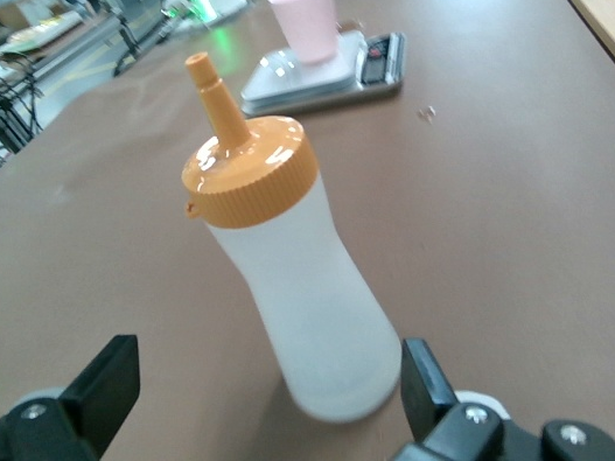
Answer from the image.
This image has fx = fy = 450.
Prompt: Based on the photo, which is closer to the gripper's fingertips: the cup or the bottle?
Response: bottle

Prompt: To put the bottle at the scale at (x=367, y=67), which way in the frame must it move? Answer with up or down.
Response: up

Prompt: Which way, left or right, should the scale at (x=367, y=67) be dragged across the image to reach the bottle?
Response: left

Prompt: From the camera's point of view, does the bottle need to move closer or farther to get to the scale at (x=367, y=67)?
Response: farther

